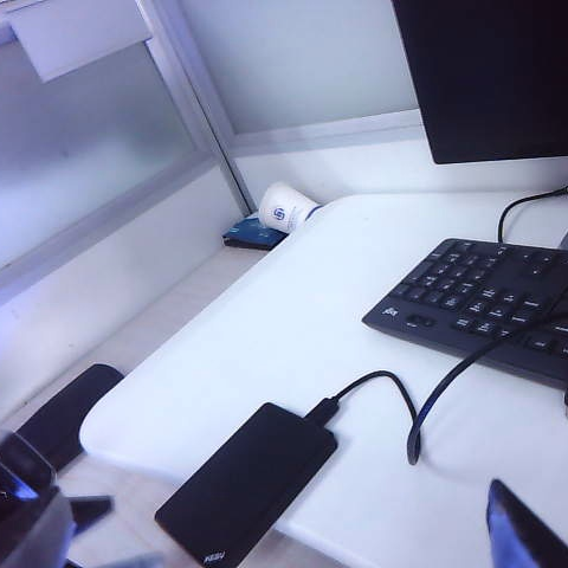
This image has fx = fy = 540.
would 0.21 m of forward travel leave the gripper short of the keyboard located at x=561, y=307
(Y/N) Y.
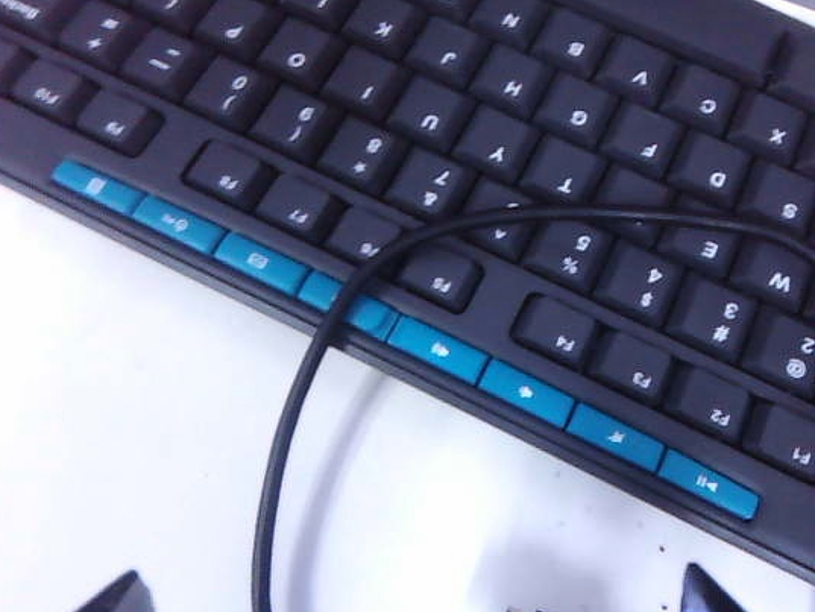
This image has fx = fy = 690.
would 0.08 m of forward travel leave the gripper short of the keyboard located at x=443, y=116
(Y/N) Y.
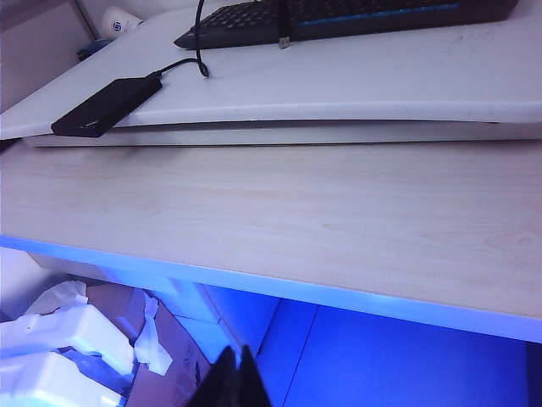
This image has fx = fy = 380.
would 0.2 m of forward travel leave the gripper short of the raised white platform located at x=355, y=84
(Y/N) Y.
